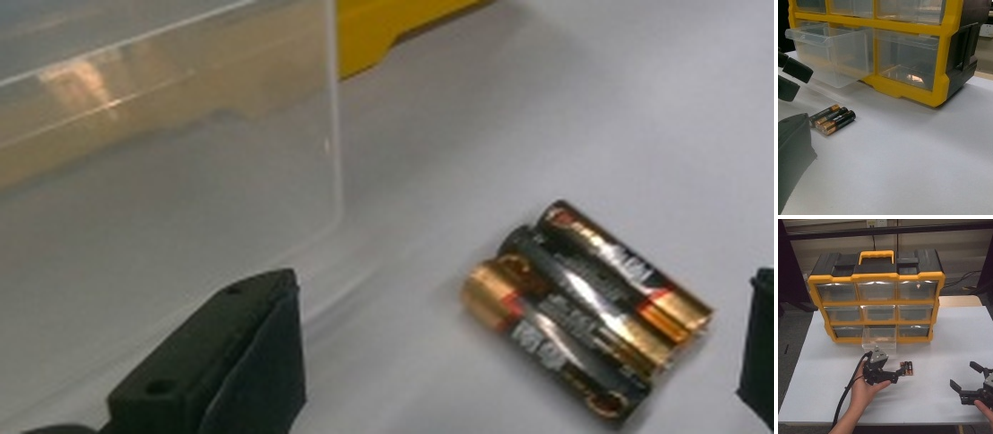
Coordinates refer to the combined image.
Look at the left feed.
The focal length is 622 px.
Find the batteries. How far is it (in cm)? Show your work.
Pixel: (587, 309)
Edge pixels: (502, 240), (663, 369)
Apparent size = sqrt((663 - 502)^2 + (369 - 240)^2) = 206 px
Physical size ≈ 5.0 cm
Distance from the camera = focal length * physical size / apparent size = 622 * 5.0 / 206 = 15.1 cm
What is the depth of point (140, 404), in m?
0.06
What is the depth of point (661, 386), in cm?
15.3
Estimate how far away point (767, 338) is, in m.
0.09
